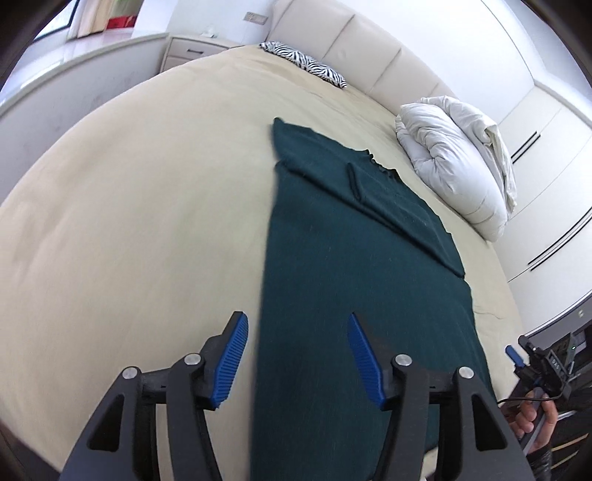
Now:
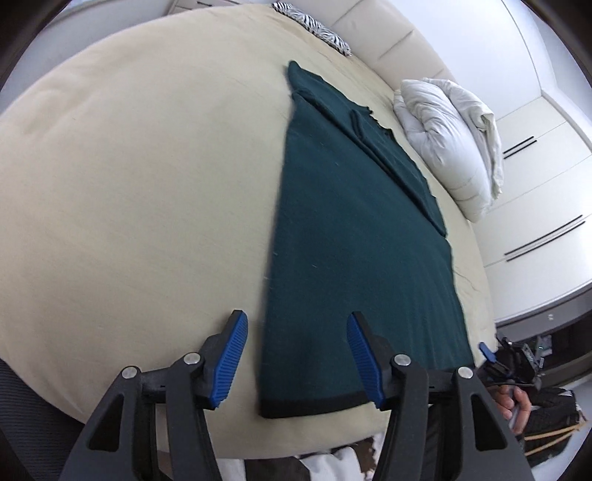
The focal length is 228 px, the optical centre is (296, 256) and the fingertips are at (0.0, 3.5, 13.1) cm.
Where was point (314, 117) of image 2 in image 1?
[301, 192]
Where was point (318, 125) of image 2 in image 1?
[307, 201]
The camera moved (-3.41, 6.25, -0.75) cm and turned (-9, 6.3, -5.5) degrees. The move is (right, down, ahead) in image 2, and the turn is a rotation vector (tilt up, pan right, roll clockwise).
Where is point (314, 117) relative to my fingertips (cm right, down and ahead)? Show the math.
Same point in image 1: (301, 192)
Lens distortion: too large to triangulate
Depth ≈ 24.7 cm
Right of the camera ≈ 2.3 cm
Down from the camera ≈ -17.5 cm
Offset = (right, down, depth) - fingertips = (2.3, -17.5, 24.7) - (0.0, 3.5, 13.1) = (2.3, -21.0, 11.6) cm
Between the fingers? no
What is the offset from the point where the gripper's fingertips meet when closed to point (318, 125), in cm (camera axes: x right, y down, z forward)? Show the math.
Same point in image 1: (307, 201)
Lens distortion: too large to triangulate
Depth ≈ 24.7 cm
Right of the camera ≈ 2.8 cm
Down from the camera ≈ -16.2 cm
Offset = (right, down, depth) - fingertips = (2.8, -16.2, 24.7) - (0.0, 3.5, 13.1) = (2.8, -19.7, 11.6) cm
Between the fingers? no
